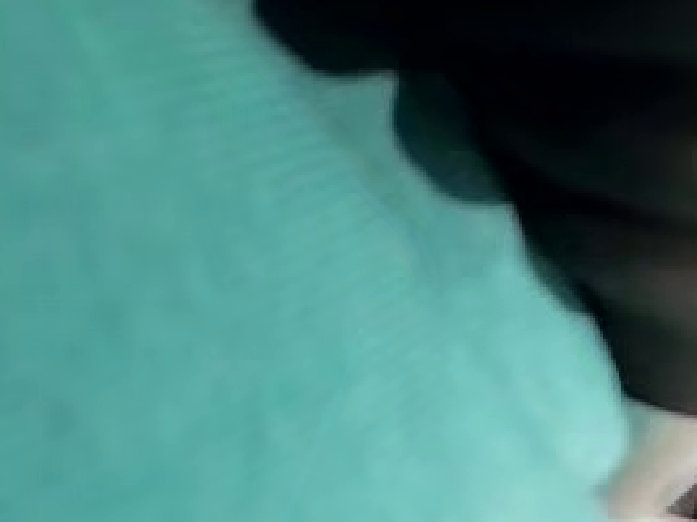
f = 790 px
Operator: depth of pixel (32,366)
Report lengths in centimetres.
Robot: around 4.8 cm
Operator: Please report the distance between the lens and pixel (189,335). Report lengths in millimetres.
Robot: around 53 mm
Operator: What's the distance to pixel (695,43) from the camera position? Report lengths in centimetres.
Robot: around 6.6 cm
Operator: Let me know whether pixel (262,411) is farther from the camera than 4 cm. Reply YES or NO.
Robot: YES
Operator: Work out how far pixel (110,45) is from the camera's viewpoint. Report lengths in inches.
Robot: around 2.0 in
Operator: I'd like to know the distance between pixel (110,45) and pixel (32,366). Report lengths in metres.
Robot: around 0.022 m
